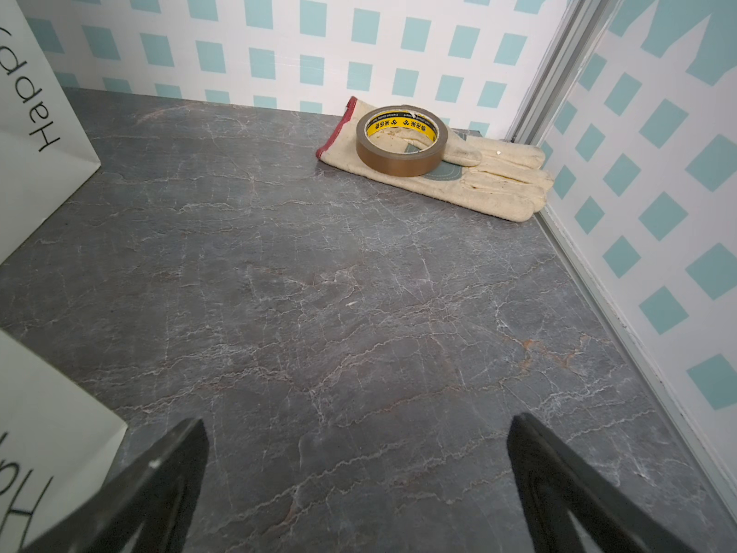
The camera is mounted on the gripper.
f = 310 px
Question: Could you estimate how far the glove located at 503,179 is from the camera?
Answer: 34 cm

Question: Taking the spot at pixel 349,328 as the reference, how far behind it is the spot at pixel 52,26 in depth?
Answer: 11 cm

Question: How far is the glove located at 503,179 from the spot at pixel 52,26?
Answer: 53 cm

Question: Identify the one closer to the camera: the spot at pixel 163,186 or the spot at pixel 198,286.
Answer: the spot at pixel 198,286

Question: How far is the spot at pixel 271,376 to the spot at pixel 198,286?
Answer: 8 cm

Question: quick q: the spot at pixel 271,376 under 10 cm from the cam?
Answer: no

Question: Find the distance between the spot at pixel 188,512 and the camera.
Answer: 9 cm

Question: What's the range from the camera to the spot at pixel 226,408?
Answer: 17 cm

